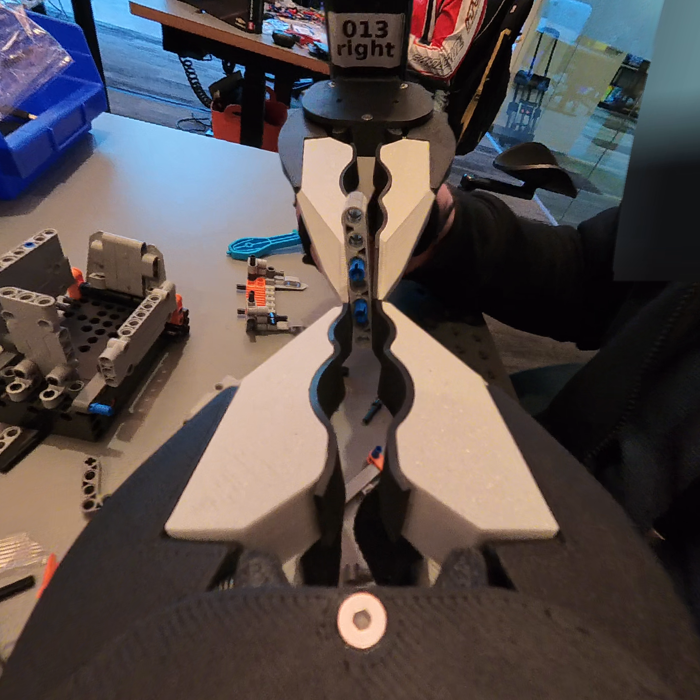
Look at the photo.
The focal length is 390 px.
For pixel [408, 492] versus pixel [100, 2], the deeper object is pixel [100, 2].
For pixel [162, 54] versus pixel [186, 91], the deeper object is pixel [162, 54].
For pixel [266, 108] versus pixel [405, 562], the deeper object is pixel [266, 108].
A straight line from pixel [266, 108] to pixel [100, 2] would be 3.25 m long.
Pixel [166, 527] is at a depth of 0.07 m.
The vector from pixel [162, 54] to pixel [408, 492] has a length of 4.13 m.
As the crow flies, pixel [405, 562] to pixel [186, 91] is 3.30 m.
